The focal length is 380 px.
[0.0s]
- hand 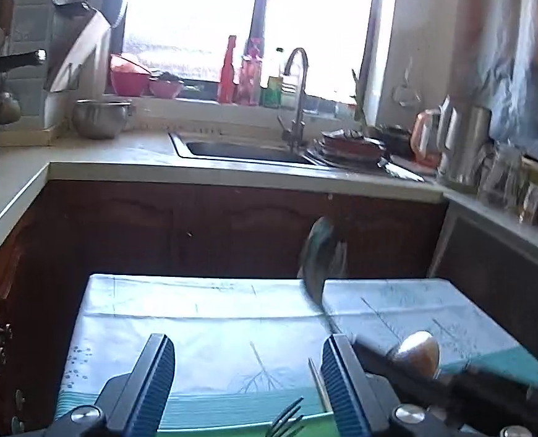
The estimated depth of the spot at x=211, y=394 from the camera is 35.9 cm.
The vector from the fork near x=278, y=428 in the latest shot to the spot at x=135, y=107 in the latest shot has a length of 129.9 cm.
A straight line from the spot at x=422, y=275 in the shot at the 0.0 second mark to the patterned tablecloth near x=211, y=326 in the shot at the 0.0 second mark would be 94.0 cm long.
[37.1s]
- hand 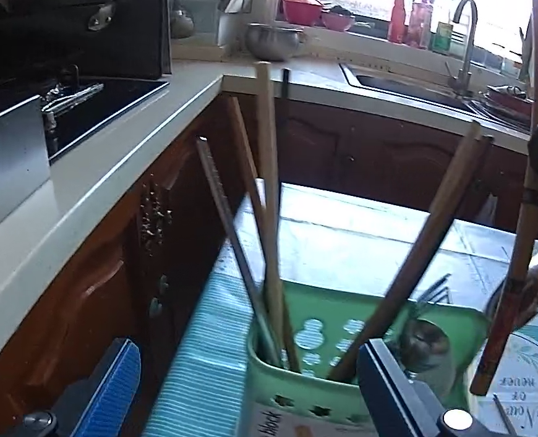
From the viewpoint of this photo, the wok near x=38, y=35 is 45.0 cm away.
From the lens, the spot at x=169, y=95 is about 65.5 cm away.
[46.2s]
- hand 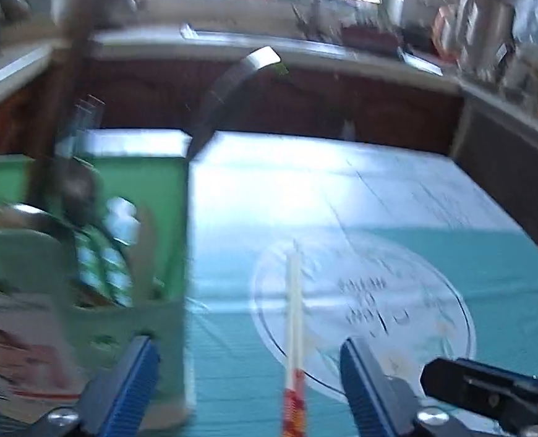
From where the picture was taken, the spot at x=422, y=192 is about 50.3 cm away.
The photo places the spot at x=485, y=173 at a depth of 93.2 cm.
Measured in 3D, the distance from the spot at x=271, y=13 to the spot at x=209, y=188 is 114.5 cm.
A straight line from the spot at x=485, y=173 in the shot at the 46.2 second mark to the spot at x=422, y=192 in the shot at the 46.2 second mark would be 58.4 cm long.
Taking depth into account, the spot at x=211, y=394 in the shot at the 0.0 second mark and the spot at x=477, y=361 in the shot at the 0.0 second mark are 39.0 cm apart.
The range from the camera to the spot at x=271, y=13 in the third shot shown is 128.9 cm.
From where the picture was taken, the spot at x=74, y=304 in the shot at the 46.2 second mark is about 13.1 cm away.
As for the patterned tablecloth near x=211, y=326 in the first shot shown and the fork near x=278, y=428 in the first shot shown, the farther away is the patterned tablecloth.
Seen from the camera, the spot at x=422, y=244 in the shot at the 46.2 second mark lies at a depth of 38.3 cm.
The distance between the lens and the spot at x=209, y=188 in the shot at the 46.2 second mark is 41.5 cm.
